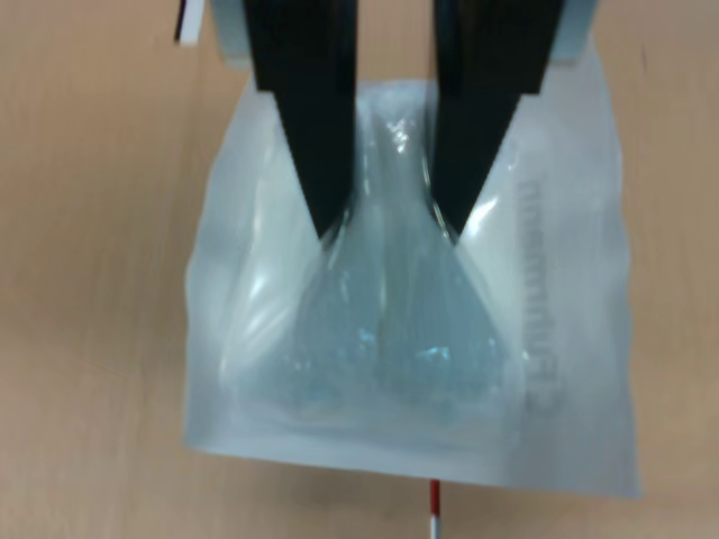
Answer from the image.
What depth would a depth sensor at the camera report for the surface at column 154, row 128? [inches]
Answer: 8.3 inches
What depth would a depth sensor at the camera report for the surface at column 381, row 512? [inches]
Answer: 6.6 inches
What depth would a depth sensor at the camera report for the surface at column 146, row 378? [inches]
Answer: 7.0 inches
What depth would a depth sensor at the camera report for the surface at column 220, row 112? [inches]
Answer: 8.5 inches
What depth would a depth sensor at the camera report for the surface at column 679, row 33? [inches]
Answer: 9.5 inches
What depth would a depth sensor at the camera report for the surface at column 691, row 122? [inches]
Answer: 8.9 inches
